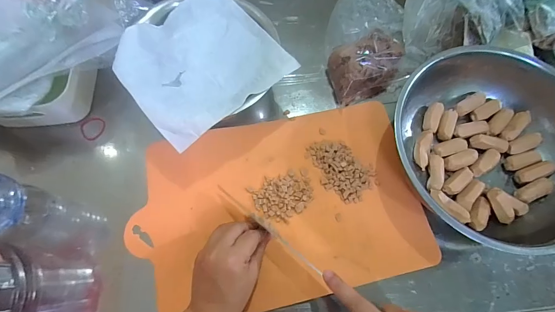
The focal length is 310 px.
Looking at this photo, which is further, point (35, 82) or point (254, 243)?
point (35, 82)

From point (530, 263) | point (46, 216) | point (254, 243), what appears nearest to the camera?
point (254, 243)

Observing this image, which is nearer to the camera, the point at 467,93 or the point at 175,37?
the point at 175,37

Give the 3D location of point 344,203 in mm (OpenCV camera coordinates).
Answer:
(90, 63, 410)

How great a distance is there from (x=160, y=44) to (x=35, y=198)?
25.9 centimetres

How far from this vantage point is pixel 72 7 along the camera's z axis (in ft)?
1.176

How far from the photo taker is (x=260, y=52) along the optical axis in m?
0.402

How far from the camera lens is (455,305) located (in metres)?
0.374

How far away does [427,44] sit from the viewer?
0.438 meters

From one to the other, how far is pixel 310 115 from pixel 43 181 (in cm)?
44.2

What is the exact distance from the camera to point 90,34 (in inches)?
15.38

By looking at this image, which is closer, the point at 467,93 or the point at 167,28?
the point at 167,28

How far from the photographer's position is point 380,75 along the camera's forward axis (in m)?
0.452

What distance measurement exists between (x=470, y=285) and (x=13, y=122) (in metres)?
0.629

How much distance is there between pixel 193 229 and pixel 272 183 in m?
0.115

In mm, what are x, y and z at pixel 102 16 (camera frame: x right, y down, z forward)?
(-222, -177, 396)

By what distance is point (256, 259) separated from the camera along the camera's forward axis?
35.6 cm

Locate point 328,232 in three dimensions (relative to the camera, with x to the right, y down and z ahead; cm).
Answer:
(6.6, 9.9, 40.0)

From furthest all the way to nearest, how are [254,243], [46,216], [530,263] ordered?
1. [46,216]
2. [530,263]
3. [254,243]

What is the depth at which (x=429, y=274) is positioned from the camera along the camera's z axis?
0.385 m

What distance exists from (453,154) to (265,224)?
0.901ft

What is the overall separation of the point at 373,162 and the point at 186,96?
0.263 m

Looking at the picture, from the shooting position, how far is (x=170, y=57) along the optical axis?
394 mm
